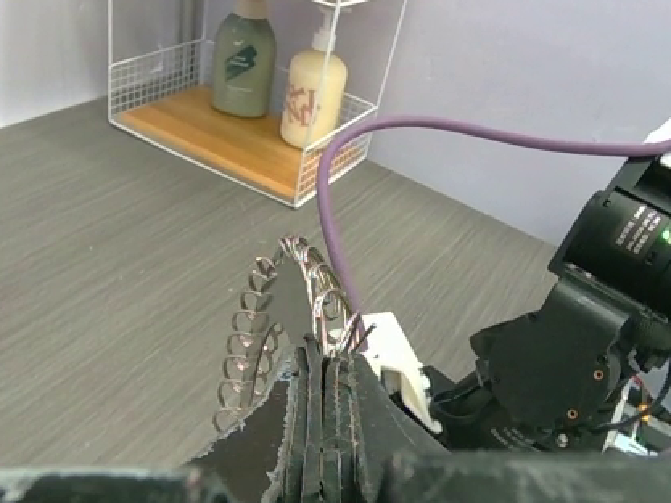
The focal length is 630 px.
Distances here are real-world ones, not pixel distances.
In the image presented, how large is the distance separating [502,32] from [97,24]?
1.815ft

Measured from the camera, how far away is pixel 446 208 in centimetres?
86.2

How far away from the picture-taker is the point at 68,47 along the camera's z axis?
87.5 centimetres

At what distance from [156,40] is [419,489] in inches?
39.89

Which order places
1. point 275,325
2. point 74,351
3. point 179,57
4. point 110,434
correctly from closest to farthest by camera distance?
1. point 275,325
2. point 110,434
3. point 74,351
4. point 179,57

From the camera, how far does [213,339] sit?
57.6 centimetres

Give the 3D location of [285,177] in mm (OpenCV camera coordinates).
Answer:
(-64, -94, 818)

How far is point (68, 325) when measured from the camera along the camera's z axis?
0.56 m

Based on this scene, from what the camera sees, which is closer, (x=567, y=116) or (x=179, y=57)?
(x=567, y=116)

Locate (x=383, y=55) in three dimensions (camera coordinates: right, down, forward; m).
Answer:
(0.065, -0.262, 0.864)

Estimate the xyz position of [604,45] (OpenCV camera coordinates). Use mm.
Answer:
(310, -237, 737)

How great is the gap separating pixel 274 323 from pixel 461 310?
19.98 inches

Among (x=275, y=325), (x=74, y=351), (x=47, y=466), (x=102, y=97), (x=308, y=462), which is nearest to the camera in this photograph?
(x=308, y=462)

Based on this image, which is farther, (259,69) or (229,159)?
(259,69)

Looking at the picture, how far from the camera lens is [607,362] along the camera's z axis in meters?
0.28

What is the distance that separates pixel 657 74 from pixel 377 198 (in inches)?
14.12

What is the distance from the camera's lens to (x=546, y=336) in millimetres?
300

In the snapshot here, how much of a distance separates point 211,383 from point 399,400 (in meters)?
0.23

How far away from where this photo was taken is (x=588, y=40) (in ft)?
2.44

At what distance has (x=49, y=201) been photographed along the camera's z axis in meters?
0.70

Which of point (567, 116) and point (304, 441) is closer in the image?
point (304, 441)

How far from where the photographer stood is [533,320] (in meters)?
0.30

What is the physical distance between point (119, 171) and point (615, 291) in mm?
622
